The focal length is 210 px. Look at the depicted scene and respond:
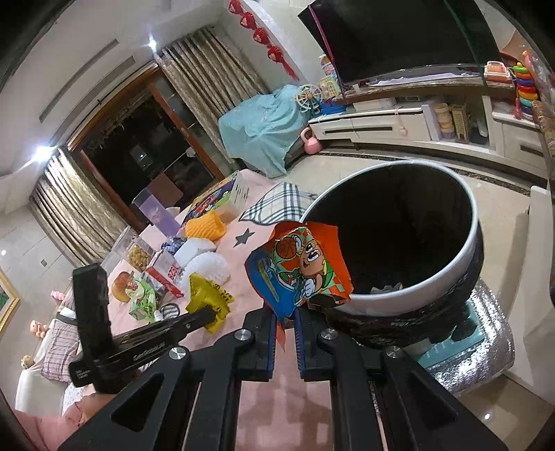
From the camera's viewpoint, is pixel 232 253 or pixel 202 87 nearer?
pixel 232 253

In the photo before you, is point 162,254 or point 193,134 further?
point 193,134

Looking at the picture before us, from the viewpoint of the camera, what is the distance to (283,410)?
0.435 feet

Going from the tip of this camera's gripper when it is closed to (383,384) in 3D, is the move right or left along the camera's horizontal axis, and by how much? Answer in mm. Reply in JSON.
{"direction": "right", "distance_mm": 37}

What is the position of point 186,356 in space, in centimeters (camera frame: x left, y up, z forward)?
(3.5, -4.3, 6.4)

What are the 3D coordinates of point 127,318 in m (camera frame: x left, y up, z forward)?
(0.417, -0.218, 0.434)

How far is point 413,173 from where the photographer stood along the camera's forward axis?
0.746 feet

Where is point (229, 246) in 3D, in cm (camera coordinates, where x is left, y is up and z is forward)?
(9.8, -1.6, 38.7)

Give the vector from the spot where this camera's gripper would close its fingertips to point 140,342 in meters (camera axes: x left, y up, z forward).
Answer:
(0.117, -0.049, 0.001)

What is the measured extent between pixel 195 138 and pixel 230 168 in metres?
0.663

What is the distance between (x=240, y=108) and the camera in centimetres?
214.6

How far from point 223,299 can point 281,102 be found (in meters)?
2.045

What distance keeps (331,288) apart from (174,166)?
13.528ft

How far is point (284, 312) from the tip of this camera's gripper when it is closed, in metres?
0.033

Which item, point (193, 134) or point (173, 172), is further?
point (173, 172)

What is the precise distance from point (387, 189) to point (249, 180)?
48.9cm

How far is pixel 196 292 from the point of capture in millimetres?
221

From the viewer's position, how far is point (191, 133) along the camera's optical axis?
2435mm

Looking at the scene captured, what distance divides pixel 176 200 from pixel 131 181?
3.207 feet

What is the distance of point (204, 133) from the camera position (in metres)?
2.502

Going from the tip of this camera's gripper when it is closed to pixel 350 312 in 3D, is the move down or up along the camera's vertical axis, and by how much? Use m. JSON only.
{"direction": "down", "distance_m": 0.024}

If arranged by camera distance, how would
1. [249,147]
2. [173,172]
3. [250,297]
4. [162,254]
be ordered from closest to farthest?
[250,297] < [162,254] < [249,147] < [173,172]

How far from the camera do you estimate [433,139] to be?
0.867 m

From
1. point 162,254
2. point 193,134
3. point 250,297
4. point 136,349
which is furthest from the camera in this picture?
point 193,134

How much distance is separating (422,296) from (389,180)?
190 mm

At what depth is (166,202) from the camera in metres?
3.623

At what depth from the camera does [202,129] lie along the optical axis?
8.096 ft
